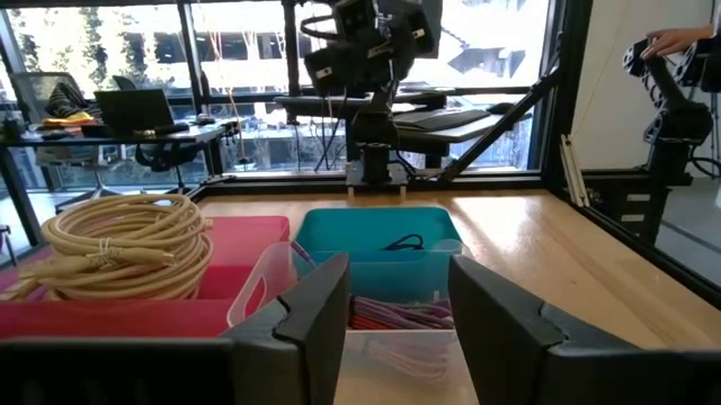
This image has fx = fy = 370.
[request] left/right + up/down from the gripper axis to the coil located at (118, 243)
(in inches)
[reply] Left by 9 in, down by 3 in
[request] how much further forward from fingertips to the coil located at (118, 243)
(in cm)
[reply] 20 cm
